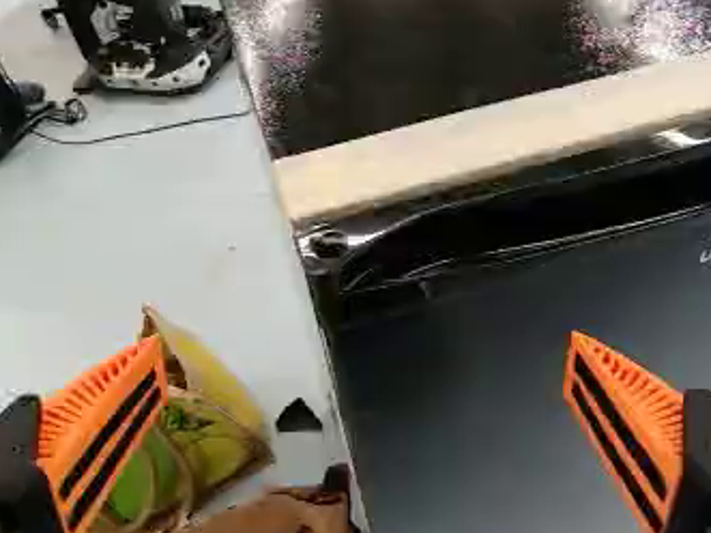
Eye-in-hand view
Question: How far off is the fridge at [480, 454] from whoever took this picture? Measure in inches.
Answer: 13.6 inches.

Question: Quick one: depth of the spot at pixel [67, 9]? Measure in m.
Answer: 1.981 meters.

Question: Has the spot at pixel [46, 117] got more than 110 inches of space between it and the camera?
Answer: No.

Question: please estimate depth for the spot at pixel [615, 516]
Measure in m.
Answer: 0.584 meters.

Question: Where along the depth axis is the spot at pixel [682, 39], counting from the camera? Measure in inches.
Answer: 11.3 inches.

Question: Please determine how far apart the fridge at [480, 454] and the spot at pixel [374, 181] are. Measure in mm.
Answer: 214 millimeters.

